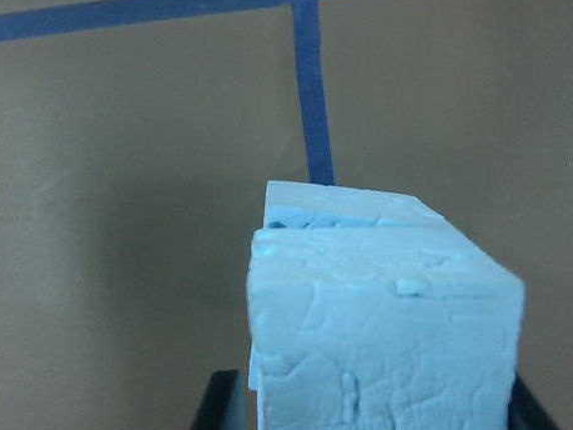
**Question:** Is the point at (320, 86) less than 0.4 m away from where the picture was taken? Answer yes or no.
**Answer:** Yes

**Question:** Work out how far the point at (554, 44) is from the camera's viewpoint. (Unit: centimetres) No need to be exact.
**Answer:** 22 cm

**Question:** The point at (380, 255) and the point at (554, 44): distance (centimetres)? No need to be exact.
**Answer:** 14 cm

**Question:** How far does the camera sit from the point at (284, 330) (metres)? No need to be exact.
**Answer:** 0.13 m

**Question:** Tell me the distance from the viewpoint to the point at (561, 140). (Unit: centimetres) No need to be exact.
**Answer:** 23 cm

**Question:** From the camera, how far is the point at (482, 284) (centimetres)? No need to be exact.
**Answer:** 13 cm

